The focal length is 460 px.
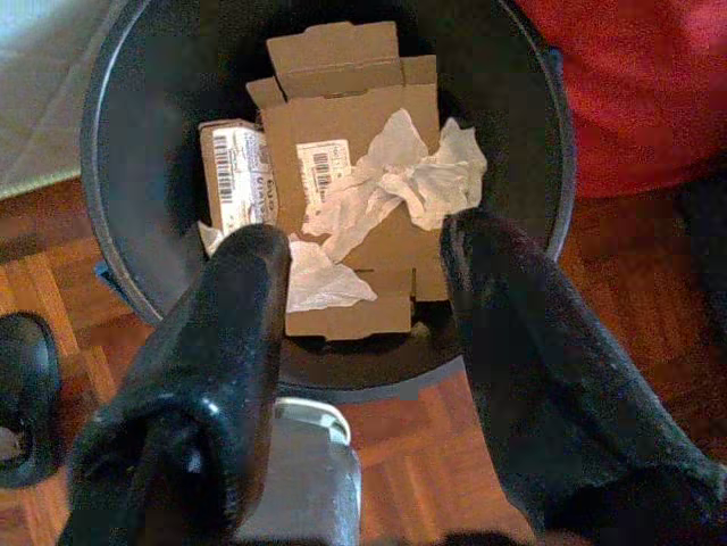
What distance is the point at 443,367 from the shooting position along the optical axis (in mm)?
289

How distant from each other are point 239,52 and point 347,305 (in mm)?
214

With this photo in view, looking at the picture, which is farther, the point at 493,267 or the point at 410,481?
the point at 410,481

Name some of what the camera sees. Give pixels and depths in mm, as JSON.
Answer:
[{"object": "smaller labelled carton", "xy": [240, 175], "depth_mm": 357}, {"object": "flattened cardboard box", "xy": [342, 126], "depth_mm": 387}, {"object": "black bin", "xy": [534, 102], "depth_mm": 305}]

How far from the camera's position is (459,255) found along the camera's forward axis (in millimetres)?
88

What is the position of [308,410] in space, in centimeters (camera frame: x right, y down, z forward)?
(-2.9, 7.6, 24.5)

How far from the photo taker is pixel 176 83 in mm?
323

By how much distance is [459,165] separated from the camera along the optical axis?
0.382m

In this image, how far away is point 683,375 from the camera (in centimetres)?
61.4

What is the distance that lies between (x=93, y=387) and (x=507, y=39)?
1.868 feet

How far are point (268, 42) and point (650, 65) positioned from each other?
0.271 meters

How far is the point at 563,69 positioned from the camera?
304mm

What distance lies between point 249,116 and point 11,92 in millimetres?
169

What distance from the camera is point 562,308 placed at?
6.3 centimetres

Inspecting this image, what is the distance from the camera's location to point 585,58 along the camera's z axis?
28.8cm

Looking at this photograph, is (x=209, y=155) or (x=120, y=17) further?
(x=209, y=155)

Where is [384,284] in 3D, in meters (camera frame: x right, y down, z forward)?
(0.017, 0.013, 0.366)

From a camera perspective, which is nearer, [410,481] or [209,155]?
[209,155]
